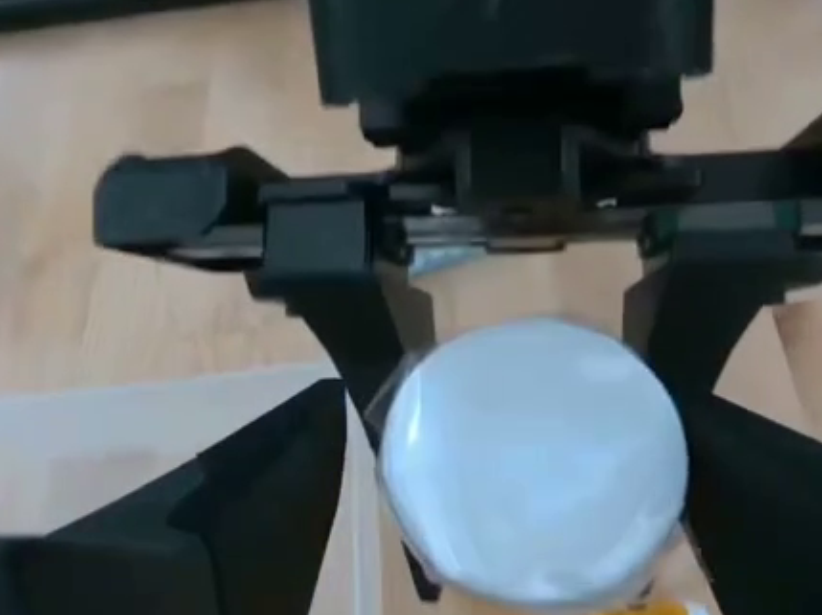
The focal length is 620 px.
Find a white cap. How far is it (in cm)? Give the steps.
Position in the image: (537, 449)
Opposite edges: (385, 425), (683, 499)
Apparent size = sqrt((683 - 385)**2 + (499 - 425)**2) = 307 px
Real size ~ 4.2 cm
Depth = focal length * real size / apparent size = 620 * 4.2 / 307 = 8.5 cm
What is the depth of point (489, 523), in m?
0.08
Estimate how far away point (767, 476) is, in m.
0.07
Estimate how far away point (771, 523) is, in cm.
7.4
